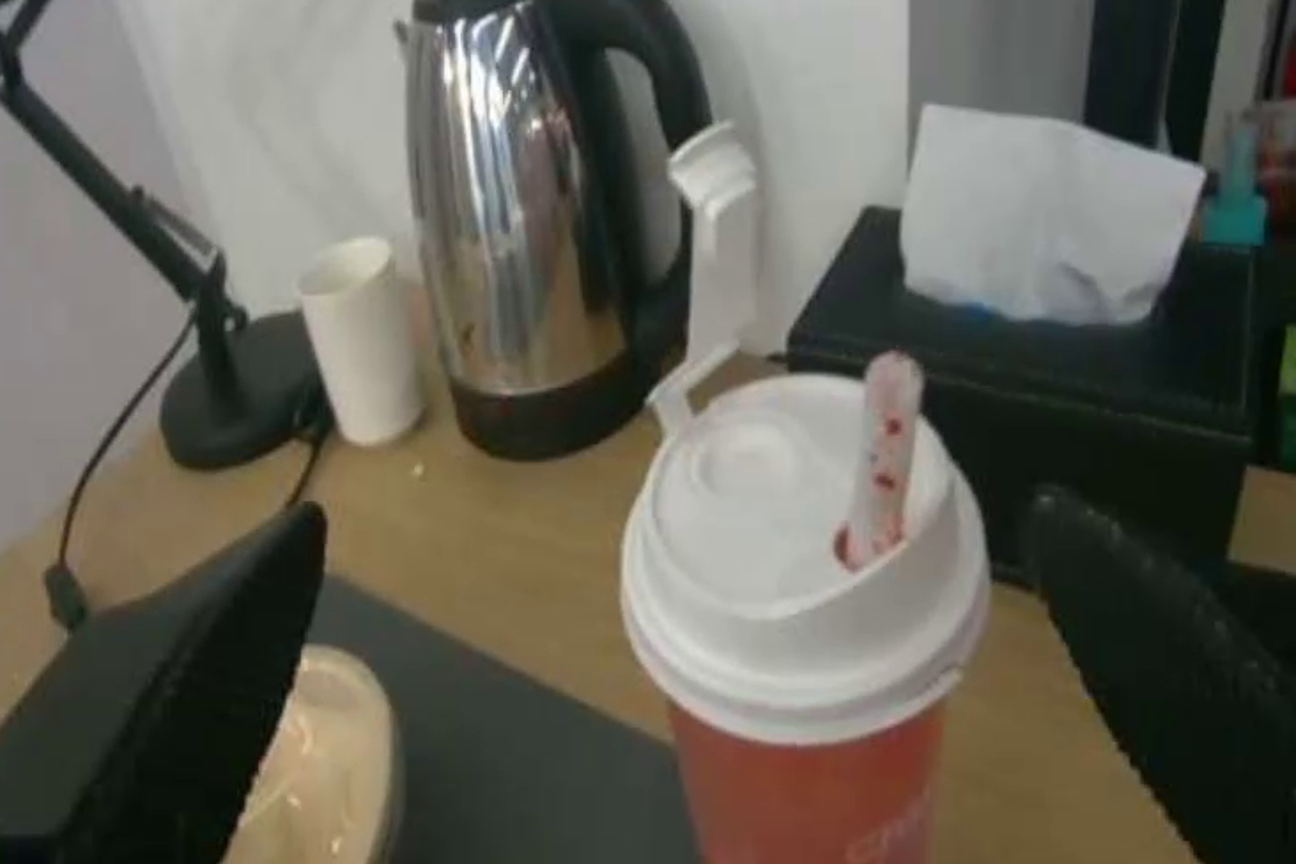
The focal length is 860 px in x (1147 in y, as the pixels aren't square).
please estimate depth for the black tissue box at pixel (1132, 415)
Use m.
0.370 metres, roughly.
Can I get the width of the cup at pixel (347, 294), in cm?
It measures about 6.5 centimetres.
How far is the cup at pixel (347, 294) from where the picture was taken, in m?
Roughly 0.576 metres.
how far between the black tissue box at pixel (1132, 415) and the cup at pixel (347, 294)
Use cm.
Around 45.5 centimetres.
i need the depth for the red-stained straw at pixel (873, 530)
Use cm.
Around 18.4 centimetres.
